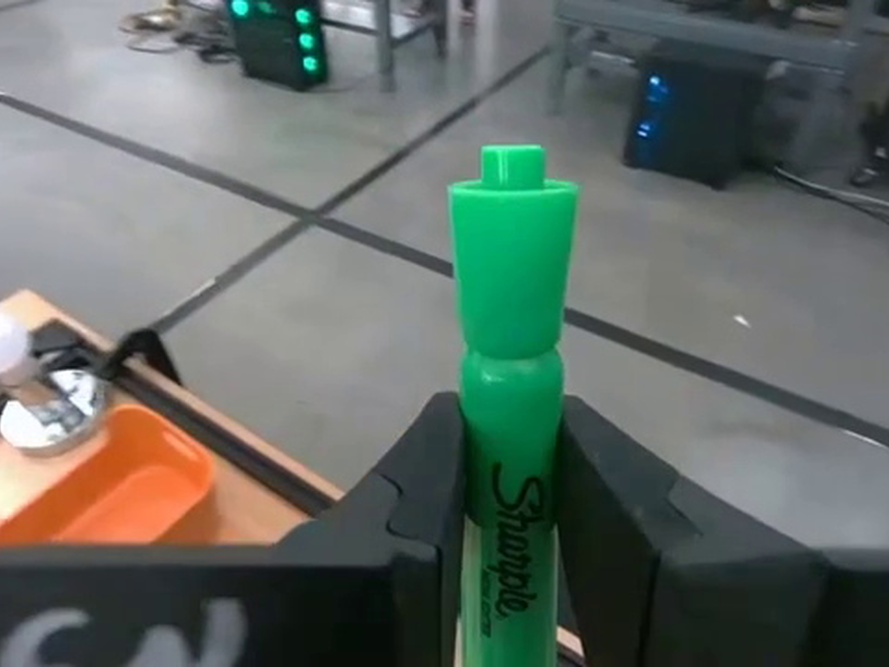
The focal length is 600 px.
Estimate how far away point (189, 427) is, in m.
0.629
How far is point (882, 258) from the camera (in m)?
2.209
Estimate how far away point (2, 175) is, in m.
2.780
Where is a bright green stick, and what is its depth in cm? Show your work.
Position in the image: (506, 317)
Edge pixels: (460, 405), (562, 405)
Size in the image = 562 - 460 = 102 px
Real size ≈ 1.6 cm
Distance = focal length · real size / size in the image = 600 · 1.6 / 102 = 9.4 cm
